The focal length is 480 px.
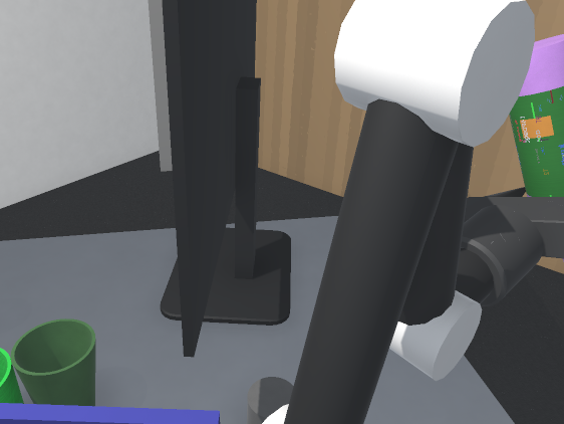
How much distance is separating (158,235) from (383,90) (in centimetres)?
62.2

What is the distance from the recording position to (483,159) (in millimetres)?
2379

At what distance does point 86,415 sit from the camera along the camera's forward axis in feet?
1.170

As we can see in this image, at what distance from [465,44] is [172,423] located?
0.313 meters

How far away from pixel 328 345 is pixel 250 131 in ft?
1.160

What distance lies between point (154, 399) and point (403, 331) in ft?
0.982

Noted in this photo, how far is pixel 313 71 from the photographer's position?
2.747 metres

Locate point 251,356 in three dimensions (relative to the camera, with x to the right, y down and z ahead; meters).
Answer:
(-0.036, 0.170, 0.574)

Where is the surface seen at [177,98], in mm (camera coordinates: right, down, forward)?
(-60, -64, 277)

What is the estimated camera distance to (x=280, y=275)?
69.7 cm

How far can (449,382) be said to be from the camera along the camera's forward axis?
1.818 feet

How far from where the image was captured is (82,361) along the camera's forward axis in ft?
1.460

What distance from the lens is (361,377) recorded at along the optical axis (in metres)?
0.280

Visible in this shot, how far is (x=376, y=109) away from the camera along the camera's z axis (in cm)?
23.6

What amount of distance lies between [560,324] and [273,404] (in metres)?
1.991

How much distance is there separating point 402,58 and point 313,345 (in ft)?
0.549

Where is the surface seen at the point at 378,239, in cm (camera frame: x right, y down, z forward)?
(5.0, 1.4, 24.7)

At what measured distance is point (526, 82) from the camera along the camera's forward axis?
46.0 centimetres
